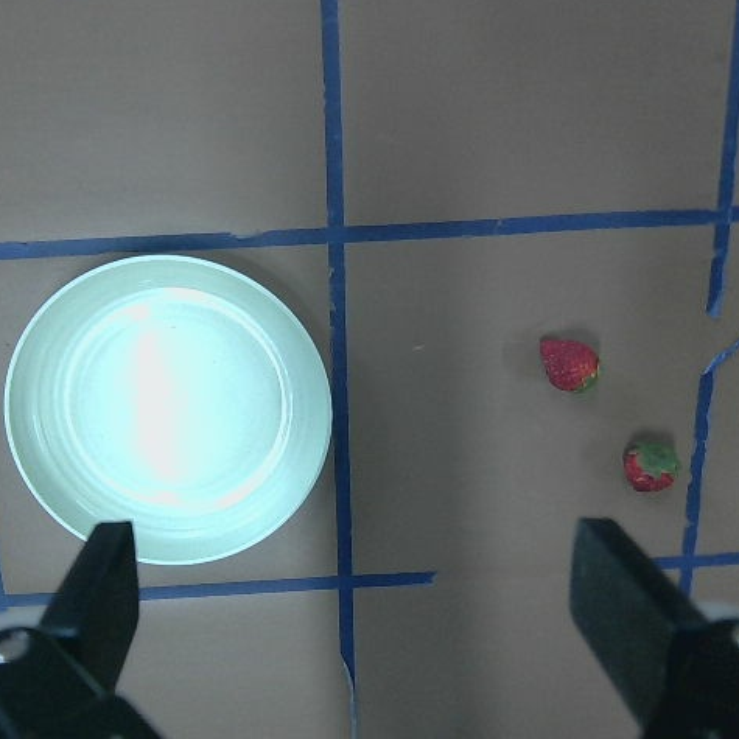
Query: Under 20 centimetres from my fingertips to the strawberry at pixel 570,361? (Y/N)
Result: N.
